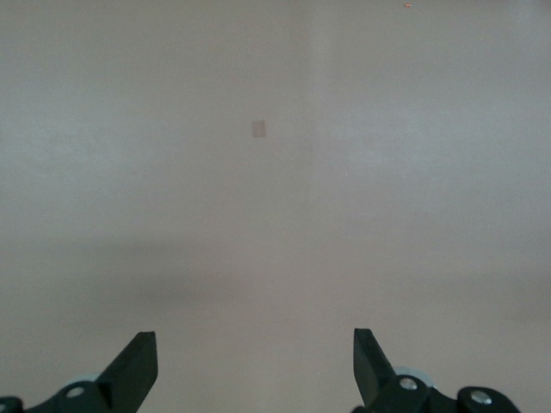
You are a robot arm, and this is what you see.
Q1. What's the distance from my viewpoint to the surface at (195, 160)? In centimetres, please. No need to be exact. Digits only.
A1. 60

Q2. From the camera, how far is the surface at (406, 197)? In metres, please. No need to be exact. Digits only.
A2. 0.61

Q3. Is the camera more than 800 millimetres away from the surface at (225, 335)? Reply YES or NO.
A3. NO.

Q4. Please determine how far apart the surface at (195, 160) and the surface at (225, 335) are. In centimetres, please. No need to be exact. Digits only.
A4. 33

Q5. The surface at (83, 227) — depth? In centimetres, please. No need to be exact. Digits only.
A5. 60

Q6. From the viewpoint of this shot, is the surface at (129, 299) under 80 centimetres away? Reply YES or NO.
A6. YES.

